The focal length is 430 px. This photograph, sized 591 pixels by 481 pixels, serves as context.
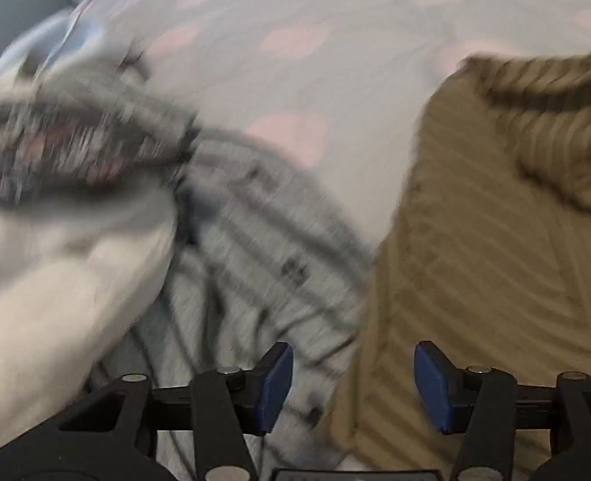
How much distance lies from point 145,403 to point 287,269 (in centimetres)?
14.1

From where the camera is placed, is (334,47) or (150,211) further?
(334,47)

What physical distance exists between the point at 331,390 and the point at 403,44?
0.29 meters

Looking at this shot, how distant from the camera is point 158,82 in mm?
411

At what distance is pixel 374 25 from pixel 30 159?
31.8cm

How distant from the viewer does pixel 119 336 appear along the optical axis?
174 mm

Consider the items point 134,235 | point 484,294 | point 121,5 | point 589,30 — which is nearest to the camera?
point 484,294

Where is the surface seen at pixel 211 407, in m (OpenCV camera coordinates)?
(-0.018, 0.034, 0.083)

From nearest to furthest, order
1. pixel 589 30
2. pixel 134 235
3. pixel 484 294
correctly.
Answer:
pixel 484 294 → pixel 134 235 → pixel 589 30

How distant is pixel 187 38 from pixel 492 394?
486mm

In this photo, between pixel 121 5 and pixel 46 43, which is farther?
pixel 121 5

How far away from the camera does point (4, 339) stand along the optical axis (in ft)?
0.45

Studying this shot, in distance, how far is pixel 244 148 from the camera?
0.30 m

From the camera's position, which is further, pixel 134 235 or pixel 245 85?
pixel 245 85

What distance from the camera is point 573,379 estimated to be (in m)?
0.08

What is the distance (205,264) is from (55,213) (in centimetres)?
8.5

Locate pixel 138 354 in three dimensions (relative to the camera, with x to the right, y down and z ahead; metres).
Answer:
(-0.080, 0.055, 0.199)

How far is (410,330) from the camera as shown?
0.565ft

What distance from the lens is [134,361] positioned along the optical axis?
197mm

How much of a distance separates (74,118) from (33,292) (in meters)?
0.11

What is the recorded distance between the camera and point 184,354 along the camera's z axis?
0.20 meters

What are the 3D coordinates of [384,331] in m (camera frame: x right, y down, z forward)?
(0.037, 0.039, 0.177)

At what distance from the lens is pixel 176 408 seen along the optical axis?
0.09 meters
